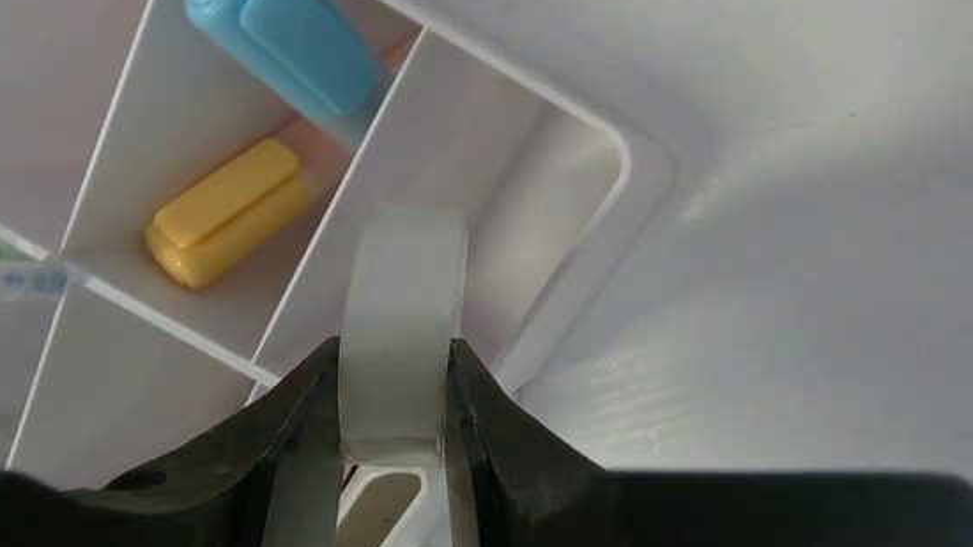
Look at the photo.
[request] Lateral offset direction of the organiser near 59,100 relative to the TCP: left or right? Tell me briefly.
[reply] Left, no doubt.
[request] Check whether the end effector's approach axis comes within 2.7 cm of the blue highlighter near 255,2. (yes/no)
[reply] no
[request] How far sideways must you move the gripper to be aligned with the small translucent white tape roll near 409,273 in cm? Tell me briefly.
[reply] Roughly 0.3 cm right.
